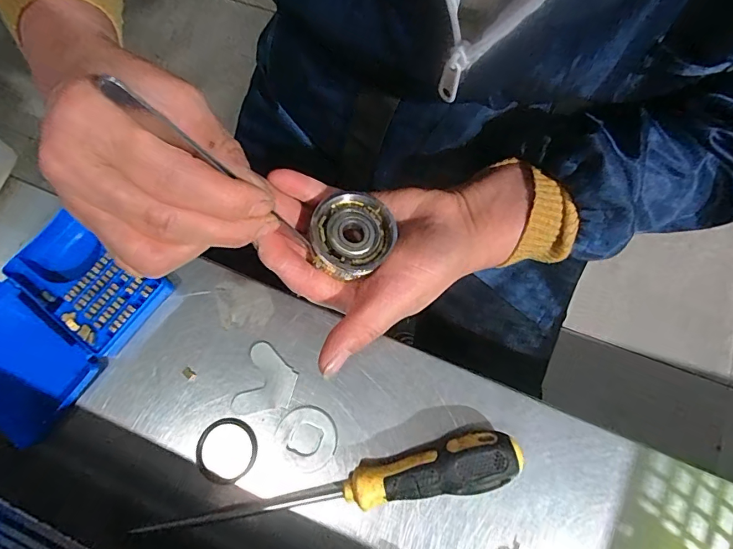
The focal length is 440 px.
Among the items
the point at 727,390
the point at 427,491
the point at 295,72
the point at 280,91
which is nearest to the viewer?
the point at 427,491

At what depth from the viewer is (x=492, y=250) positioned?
10.35 inches

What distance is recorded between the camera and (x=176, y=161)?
163 millimetres

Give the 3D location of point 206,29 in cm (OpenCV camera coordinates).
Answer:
(-43.2, -66.2, 115.9)

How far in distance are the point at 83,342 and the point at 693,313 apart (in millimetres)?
1197

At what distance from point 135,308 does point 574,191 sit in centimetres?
29.8

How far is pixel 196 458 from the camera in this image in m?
0.30

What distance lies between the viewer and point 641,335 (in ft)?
3.39

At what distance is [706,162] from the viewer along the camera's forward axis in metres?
0.26

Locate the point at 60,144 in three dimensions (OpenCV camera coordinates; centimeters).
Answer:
(-11.4, -4.8, 16.0)

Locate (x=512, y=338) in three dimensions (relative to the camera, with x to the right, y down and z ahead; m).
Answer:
(0.153, 0.066, 0.470)

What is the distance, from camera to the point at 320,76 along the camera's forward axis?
1.148 ft

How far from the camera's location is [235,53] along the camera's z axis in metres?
1.18

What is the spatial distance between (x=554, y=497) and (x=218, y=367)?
247 millimetres

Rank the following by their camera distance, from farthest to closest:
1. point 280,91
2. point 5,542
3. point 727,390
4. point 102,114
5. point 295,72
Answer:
point 727,390
point 280,91
point 295,72
point 5,542
point 102,114

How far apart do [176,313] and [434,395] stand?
0.20 m

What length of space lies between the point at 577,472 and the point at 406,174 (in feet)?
0.84

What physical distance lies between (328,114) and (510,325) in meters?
0.28

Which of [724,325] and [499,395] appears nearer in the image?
[499,395]

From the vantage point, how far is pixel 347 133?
14.94 inches

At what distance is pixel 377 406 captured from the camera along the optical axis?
31.6 centimetres

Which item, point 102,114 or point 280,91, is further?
point 280,91

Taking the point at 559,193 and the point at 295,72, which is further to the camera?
the point at 295,72
